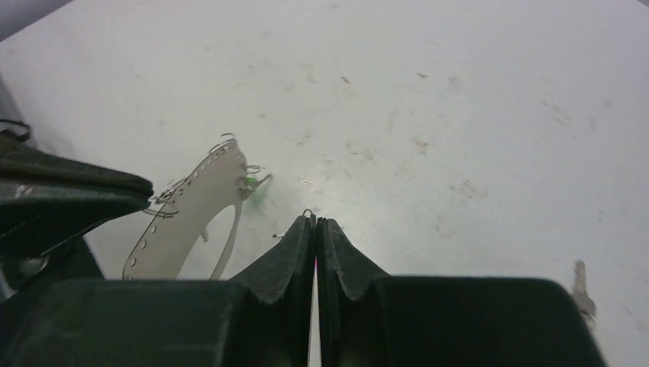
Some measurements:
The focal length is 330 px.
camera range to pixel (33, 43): 18.6in
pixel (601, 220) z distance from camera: 12.7in
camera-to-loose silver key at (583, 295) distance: 11.8in
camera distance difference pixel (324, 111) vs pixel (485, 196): 2.0in
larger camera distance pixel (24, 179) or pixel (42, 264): pixel (42, 264)
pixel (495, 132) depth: 14.4in
